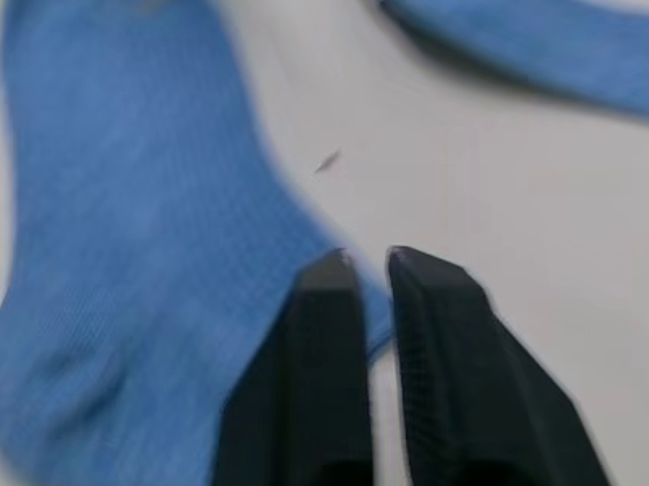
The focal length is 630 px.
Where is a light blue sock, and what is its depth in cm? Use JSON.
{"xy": [163, 240], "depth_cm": 16.8}
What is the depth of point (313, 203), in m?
0.188
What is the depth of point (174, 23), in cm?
22.8
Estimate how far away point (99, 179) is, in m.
0.181
